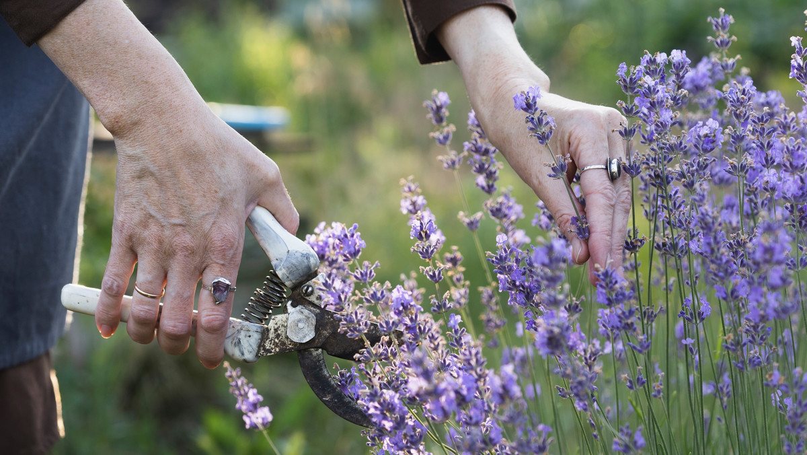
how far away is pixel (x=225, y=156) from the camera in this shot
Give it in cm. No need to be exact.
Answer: Roughly 50 cm
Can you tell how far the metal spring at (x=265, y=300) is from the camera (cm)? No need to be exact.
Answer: Roughly 57 cm
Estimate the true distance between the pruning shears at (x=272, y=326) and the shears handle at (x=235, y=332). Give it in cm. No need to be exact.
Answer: Roughly 2 cm
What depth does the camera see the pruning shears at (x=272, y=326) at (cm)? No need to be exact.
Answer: Roughly 56 cm
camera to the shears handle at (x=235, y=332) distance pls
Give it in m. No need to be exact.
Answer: Roughly 0.55 m
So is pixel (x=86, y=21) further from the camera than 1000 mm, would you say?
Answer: Nope
